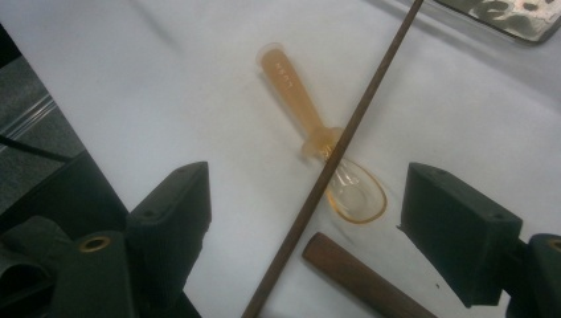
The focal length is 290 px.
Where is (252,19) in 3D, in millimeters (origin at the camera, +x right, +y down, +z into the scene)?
(-22, -109, 224)

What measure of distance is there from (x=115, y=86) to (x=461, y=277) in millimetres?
244

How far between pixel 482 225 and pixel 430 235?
0.02m

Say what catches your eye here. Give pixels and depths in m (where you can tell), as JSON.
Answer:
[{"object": "orange clear spoon", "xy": [311, 133]}, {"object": "brown wooden handle", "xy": [357, 274], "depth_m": 0.138}]

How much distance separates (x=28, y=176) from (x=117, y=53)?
1.10 metres

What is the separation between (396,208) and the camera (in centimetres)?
15.5

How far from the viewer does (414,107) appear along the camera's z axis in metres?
0.17

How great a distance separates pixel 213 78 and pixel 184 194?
148 mm

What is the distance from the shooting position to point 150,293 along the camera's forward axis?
6.6cm

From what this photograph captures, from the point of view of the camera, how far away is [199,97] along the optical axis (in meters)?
0.20

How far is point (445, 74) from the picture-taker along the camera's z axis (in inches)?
7.09

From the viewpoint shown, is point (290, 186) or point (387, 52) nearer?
point (290, 186)

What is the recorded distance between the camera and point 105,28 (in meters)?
0.25

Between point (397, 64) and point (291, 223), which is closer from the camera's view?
point (291, 223)

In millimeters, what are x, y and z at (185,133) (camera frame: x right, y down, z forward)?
(-64, -18, 195)

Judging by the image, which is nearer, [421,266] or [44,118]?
[421,266]

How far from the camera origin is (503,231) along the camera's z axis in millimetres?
64

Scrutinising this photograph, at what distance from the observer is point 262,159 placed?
0.18 metres
